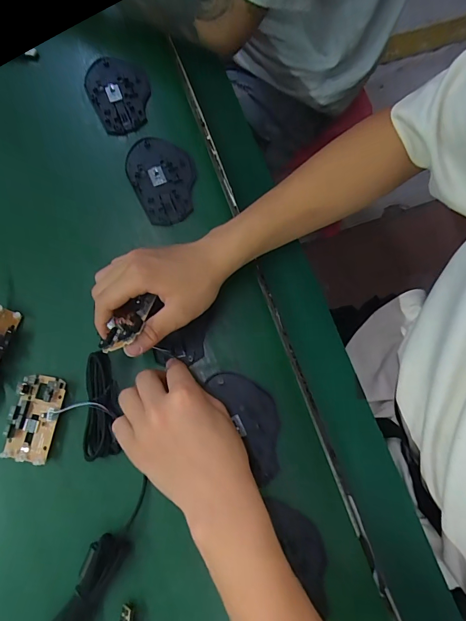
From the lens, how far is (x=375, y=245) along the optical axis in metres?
1.002

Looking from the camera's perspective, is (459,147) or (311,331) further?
(311,331)

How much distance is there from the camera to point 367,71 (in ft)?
2.012

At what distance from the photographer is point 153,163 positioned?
423mm

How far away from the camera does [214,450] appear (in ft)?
0.887

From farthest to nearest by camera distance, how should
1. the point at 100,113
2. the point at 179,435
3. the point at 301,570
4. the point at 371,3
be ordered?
the point at 371,3 > the point at 100,113 > the point at 301,570 > the point at 179,435

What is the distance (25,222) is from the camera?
1.371 ft

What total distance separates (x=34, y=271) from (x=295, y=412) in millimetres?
320

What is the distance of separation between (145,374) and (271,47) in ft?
2.011

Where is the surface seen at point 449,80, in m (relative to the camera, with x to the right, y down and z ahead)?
(0.176, -0.187, 0.293)

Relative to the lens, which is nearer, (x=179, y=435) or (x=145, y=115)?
(x=179, y=435)

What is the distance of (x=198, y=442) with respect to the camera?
10.65 inches

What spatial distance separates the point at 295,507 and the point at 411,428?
149 millimetres

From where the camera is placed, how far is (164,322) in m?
0.322

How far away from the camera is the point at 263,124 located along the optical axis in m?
0.642

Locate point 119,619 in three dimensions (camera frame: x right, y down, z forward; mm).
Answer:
(-98, 269, 314)

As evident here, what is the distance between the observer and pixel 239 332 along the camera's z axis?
382 mm

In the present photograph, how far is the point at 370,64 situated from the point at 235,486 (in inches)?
26.24

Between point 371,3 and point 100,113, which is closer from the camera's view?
point 100,113

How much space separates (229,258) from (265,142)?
0.414 m

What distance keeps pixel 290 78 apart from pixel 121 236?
0.442 meters

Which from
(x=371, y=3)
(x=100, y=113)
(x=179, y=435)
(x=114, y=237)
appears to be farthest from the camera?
(x=371, y=3)

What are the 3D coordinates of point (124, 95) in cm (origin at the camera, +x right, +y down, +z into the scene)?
(-13.7, -27.2, 45.8)
